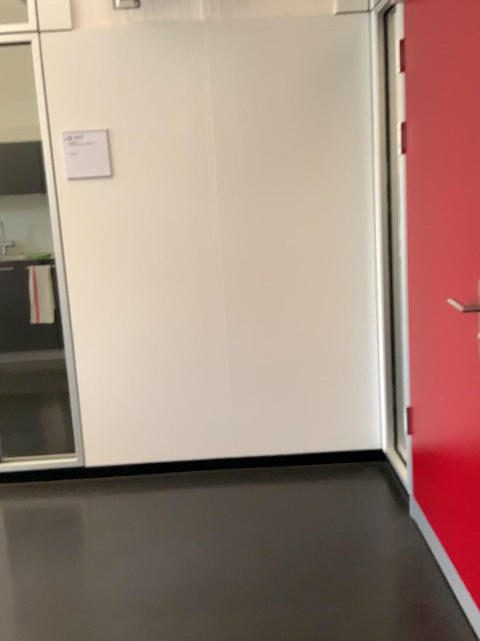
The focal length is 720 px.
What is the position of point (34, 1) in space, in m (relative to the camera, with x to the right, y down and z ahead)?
(-0.92, -1.43, 3.20)

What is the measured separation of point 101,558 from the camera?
2.83 m

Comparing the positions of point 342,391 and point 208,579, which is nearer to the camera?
point 208,579

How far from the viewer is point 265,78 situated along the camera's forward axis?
10.8ft

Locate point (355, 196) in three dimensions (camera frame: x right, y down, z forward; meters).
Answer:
(0.55, -0.59, 3.40)

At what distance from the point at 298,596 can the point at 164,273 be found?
1612 mm

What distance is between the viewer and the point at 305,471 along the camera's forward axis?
3.55 meters

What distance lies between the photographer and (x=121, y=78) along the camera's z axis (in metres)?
3.27

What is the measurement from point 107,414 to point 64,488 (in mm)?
411

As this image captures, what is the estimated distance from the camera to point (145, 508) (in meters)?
3.25

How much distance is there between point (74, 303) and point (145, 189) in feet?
2.11

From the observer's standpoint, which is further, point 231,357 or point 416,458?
point 231,357

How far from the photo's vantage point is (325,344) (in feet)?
11.6

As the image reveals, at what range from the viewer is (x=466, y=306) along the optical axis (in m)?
2.12

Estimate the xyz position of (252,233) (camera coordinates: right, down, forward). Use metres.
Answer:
(0.06, -0.41, 3.42)

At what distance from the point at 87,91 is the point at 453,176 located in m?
1.84

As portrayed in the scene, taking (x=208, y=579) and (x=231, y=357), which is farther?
(x=231, y=357)

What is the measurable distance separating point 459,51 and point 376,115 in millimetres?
1296

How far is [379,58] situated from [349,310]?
1166 mm

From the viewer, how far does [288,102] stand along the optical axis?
3.31 m

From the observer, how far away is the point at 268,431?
3607mm
